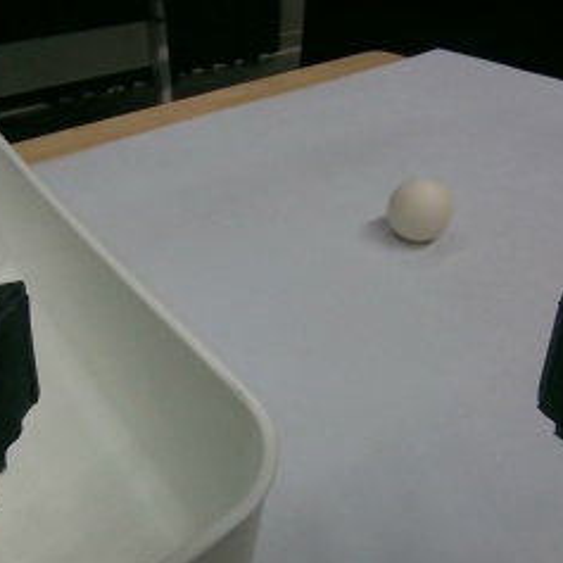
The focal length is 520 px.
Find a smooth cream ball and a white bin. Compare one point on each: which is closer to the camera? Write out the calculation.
Smooth cream ball: at (419, 207), depth ≈ 31.4 cm
White bin: at (129, 490), depth ≈ 19.9 cm
Comparison: 19.9 < 31.4
Answer: white bin
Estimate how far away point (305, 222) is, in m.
0.353
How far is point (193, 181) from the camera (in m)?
0.396
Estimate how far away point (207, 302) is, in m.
0.287
